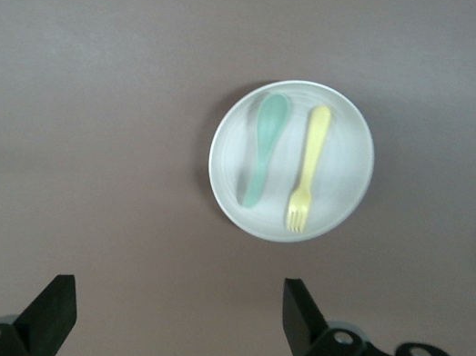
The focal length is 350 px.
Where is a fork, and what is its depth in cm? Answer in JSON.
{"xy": [308, 166], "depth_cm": 44.0}
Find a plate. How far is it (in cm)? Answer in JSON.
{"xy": [344, 138], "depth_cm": 43.8}
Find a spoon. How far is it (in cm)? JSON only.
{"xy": [262, 149], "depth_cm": 43.2}
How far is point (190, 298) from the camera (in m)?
0.489
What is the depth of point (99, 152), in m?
0.437
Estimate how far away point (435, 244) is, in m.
0.482
